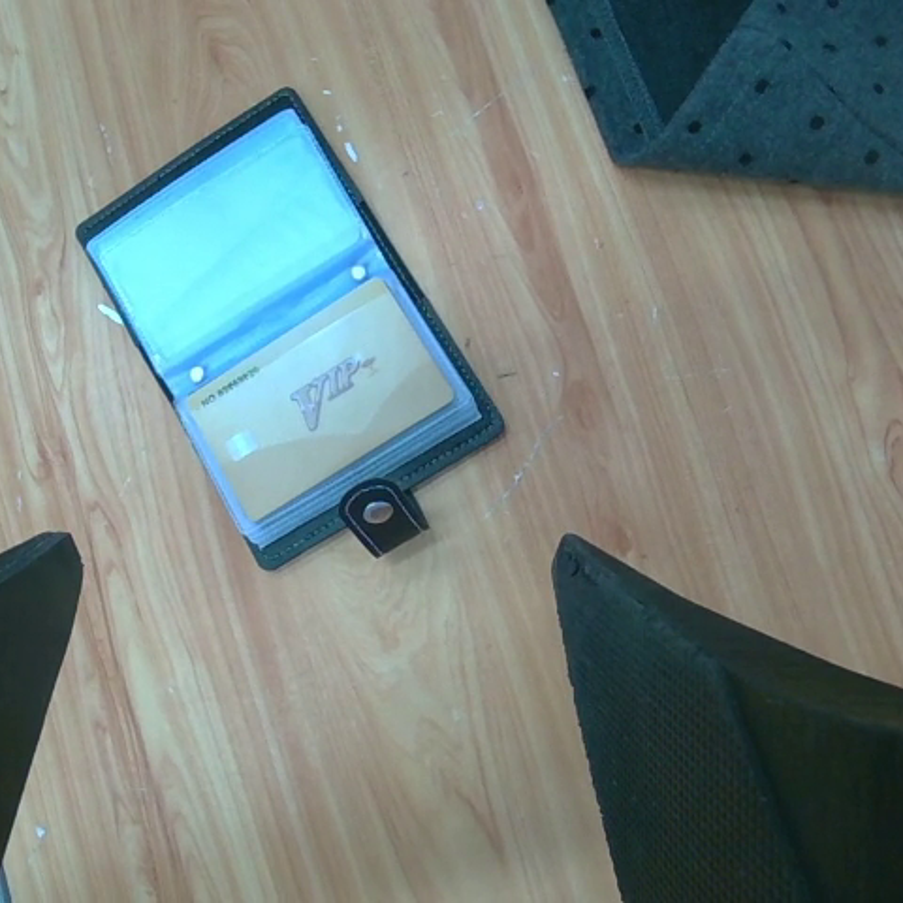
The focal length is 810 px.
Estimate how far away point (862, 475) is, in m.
0.272
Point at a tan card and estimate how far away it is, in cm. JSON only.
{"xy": [343, 380], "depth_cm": 28.9}
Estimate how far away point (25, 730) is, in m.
0.126
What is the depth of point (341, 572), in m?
0.299
